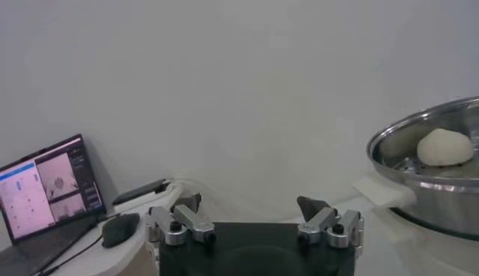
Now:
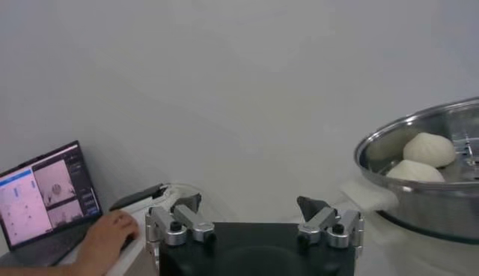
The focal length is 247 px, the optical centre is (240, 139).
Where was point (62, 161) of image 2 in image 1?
[65, 154]
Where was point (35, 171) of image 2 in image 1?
[38, 164]
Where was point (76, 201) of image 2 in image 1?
[79, 195]
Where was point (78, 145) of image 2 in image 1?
[81, 139]
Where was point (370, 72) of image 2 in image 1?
[381, 66]
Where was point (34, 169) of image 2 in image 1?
[37, 163]
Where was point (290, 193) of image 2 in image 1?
[295, 190]
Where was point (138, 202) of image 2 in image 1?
[141, 197]
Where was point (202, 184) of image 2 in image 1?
[205, 178]
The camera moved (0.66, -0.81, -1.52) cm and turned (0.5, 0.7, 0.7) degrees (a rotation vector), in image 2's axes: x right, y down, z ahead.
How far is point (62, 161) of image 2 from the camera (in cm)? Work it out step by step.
Match in image 1: (65, 154)
Lens distortion: small
With the camera's turn undone = (65, 154) rotated by (-0.5, -0.7, -0.7) degrees = (61, 158)
Disparity in y = 158 - 161 = -3 px, too small to triangulate
Depth by eye ≈ 73.5 cm
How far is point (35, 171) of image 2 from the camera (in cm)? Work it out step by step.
Match in image 1: (38, 164)
Lens distortion: small
With the camera's turn undone = (38, 164) rotated by (-0.5, -0.7, -0.7) degrees = (33, 169)
Disparity in x = 33 - 35 = -2 px, too small to triangulate
Depth by eye ≈ 75.0 cm
